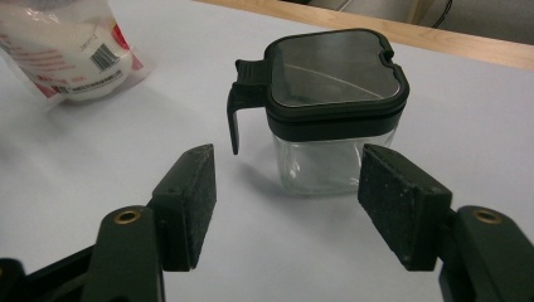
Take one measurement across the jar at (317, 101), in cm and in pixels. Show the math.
Physical size ≈ 10.9 cm
Endpoints: (310, 34), (328, 192)
Apparent size = √((328 − 310)² + (192 − 34)²) = 159 px
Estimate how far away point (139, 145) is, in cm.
25.6
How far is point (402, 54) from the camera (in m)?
0.280
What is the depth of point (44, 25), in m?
0.233
